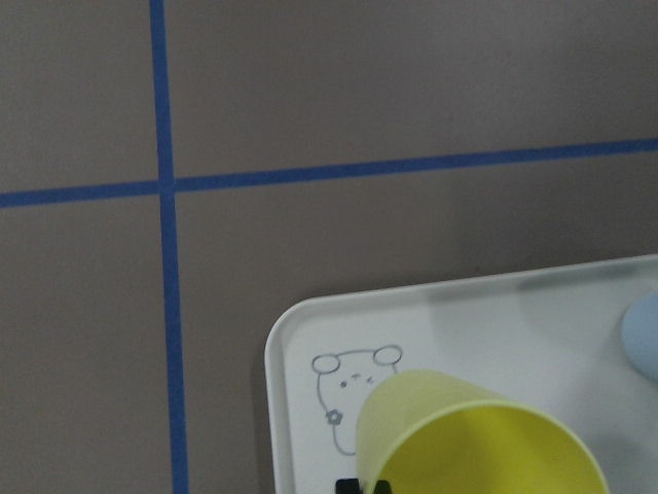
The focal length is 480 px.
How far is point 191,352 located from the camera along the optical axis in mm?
307

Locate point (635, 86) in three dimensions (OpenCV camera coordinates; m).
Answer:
(0.236, -0.126, 0.367)

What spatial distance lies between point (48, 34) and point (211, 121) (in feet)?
0.43

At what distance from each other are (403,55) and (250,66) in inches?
4.45

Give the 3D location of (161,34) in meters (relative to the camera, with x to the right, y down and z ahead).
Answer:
(-0.120, -0.154, 0.341)

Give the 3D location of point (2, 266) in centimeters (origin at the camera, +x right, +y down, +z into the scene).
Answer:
(-21.0, 1.0, 30.6)

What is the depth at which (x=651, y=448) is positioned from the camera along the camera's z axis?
0.32 metres

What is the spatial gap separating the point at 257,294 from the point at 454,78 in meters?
0.21

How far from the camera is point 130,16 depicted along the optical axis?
34.1 centimetres

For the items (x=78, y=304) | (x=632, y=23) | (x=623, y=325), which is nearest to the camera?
(x=78, y=304)

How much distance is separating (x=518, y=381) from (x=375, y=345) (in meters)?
0.10

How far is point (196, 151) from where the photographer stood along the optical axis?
12.96 inches

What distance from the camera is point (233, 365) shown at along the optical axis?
30.7 cm

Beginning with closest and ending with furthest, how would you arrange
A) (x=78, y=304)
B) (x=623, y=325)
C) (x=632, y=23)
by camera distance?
(x=78, y=304)
(x=623, y=325)
(x=632, y=23)

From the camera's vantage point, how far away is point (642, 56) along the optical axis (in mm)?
372

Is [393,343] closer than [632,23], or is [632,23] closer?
[393,343]

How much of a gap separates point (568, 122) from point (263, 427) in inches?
12.09

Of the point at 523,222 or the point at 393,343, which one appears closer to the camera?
the point at 393,343

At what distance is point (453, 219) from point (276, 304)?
13.7 centimetres

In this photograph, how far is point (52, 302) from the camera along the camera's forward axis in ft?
1.00

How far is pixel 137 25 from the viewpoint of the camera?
34.0 cm

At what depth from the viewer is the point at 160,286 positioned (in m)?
0.31

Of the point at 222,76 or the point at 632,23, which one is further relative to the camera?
the point at 632,23
